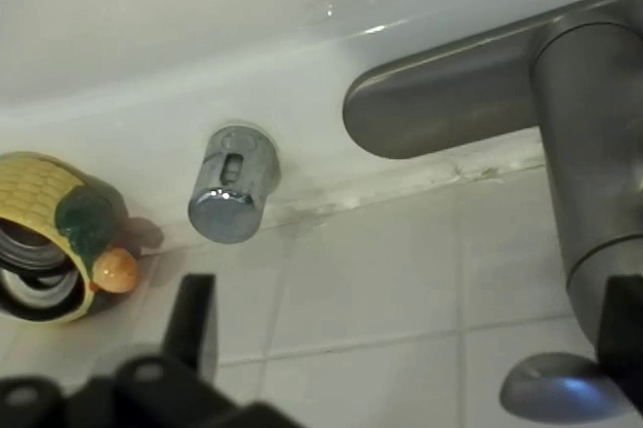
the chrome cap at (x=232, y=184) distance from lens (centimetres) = 39
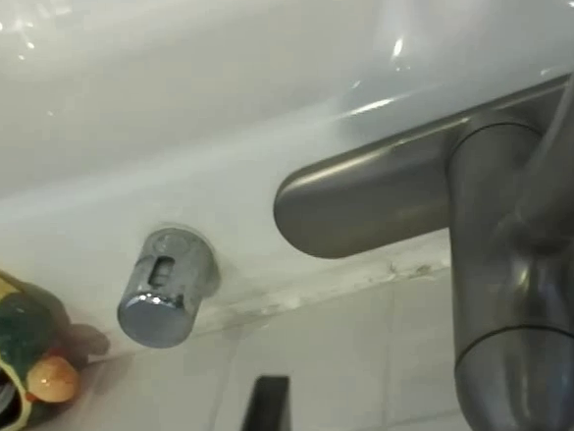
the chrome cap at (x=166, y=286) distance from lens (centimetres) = 39
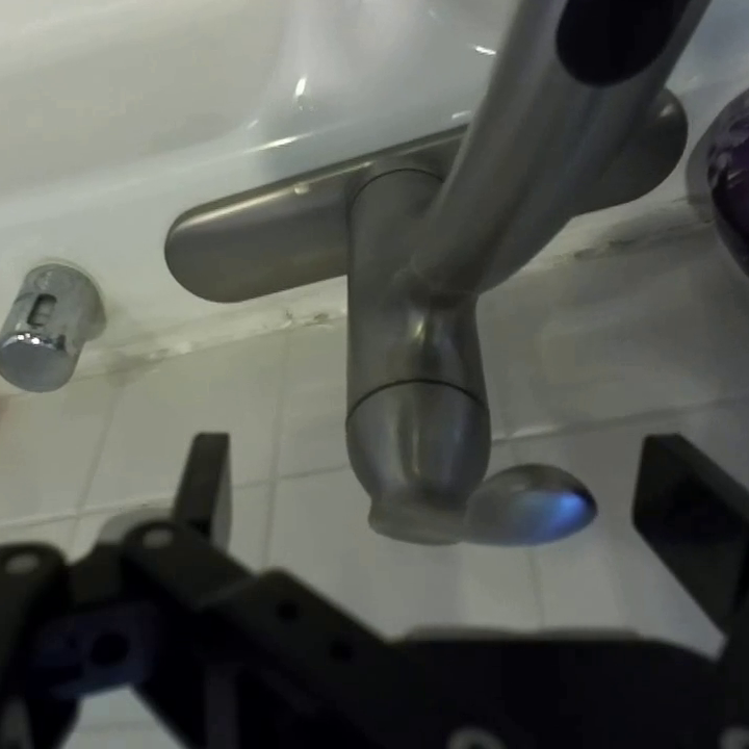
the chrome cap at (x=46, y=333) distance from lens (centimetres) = 38
